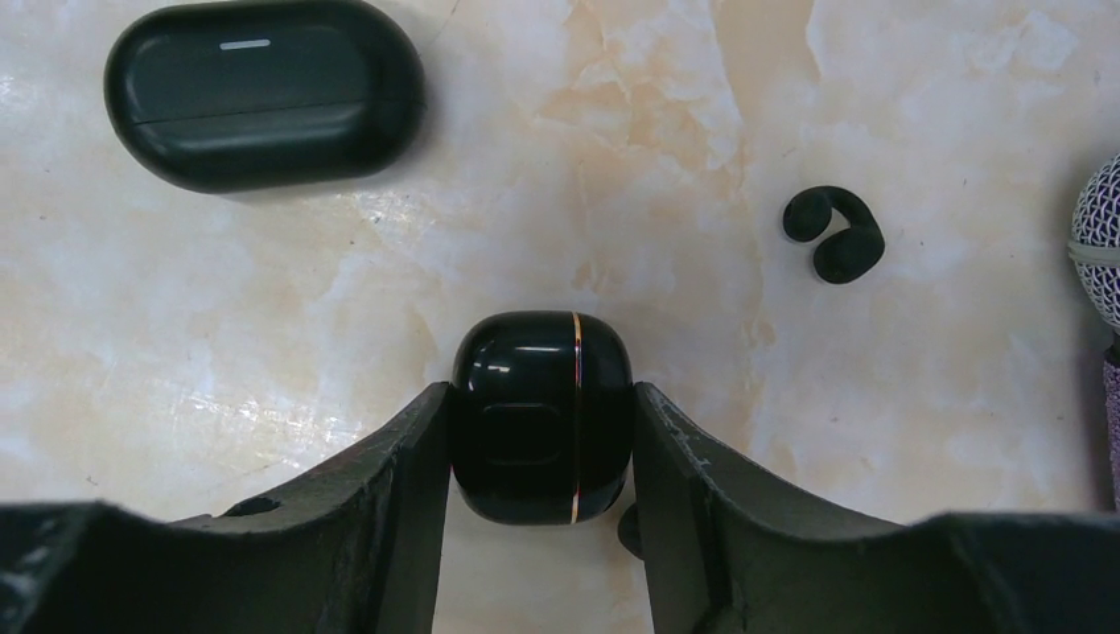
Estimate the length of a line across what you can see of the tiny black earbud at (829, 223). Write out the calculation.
Physical size ≈ 2.6 cm
Edge pixels: (804, 192), (867, 271)
Apparent size = √((867 - 804)² + (271 - 192)²) = 101 px
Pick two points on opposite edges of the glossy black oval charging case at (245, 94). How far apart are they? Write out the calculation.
Physical size ≈ 6.5 cm
Edge pixels: (107, 107), (421, 78)
Apparent size = √((421 - 107)² + (107 - 78)²) = 315 px
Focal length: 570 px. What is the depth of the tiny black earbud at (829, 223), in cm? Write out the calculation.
Depth = focal length · physical size / apparent size = 570 · 2.6 / 101 = 14.7 cm
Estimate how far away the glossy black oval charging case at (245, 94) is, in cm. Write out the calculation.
Depth = focal length · physical size / apparent size = 570 · 6.5 / 315 = 11.8 cm
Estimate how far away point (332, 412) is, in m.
0.150
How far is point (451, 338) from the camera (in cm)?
15.1
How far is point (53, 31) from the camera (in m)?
0.133
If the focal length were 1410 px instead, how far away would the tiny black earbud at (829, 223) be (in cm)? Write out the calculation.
Depth = focal length · physical size / apparent size = 1410 · 2.6 / 101 = 36.3 cm
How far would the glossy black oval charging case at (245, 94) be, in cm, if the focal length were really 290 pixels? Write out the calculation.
Depth = focal length · physical size / apparent size = 290 · 6.5 / 315 = 6.0 cm
